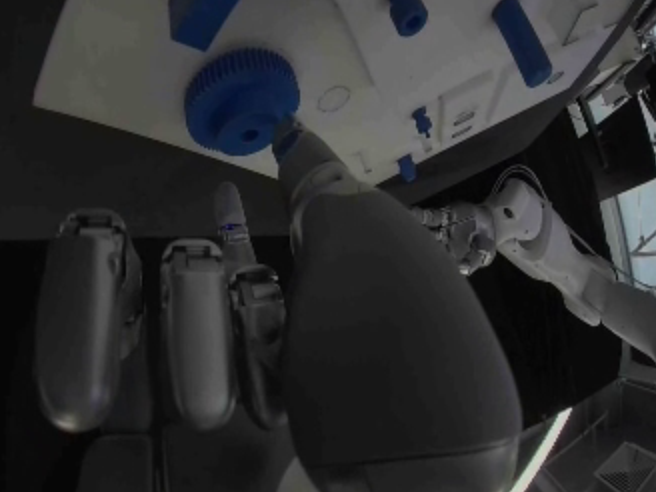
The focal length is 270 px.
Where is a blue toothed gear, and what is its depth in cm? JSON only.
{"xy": [235, 105], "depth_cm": 11.8}
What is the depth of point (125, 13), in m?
0.072
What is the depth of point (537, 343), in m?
0.954
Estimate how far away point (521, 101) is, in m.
0.242
